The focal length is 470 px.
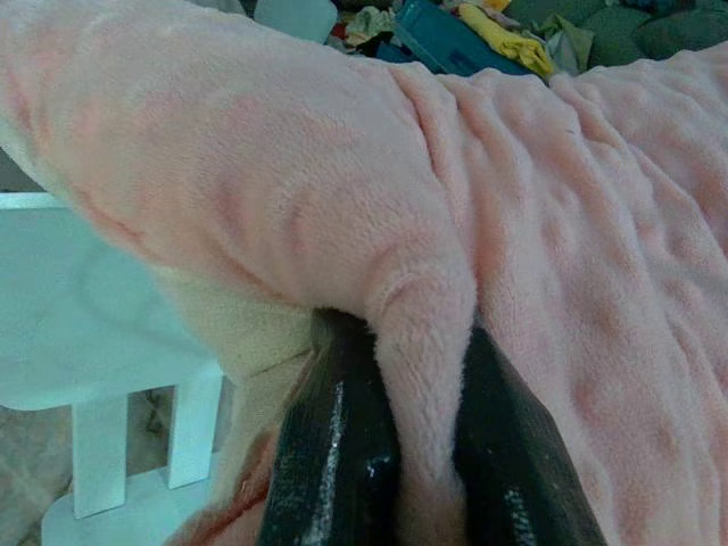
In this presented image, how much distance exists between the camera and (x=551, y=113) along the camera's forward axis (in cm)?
15.4

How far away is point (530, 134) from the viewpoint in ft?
0.485

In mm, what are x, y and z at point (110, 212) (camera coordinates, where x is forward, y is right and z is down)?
(109, -61, -16)

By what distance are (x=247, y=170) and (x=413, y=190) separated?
0.099 ft

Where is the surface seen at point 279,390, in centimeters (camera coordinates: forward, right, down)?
(10.3, -2.0, 2.5)

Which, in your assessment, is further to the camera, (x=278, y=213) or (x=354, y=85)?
(x=354, y=85)

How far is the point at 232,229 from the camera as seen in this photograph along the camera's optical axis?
3.39 inches

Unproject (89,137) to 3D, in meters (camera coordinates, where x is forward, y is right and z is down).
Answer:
(0.105, -0.065, -0.033)

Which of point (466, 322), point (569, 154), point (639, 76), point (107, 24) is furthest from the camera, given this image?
point (639, 76)

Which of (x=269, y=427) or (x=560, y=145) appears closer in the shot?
(x=269, y=427)

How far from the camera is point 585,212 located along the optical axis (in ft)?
0.423

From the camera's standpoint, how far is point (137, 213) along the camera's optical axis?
0.330 ft

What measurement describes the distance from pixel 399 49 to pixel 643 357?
1.109 metres

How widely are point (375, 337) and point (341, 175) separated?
0.027 m

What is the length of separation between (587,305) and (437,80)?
0.093 meters

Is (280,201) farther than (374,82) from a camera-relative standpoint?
No

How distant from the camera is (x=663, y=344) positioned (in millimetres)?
109

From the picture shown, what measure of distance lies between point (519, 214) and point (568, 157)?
42mm

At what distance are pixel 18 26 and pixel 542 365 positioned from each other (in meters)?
0.157

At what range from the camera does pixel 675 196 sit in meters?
0.147

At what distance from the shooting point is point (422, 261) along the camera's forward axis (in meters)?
0.064

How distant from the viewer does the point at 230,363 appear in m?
0.116

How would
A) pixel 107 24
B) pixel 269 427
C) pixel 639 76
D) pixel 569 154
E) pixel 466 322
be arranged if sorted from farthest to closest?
1. pixel 639 76
2. pixel 569 154
3. pixel 107 24
4. pixel 269 427
5. pixel 466 322
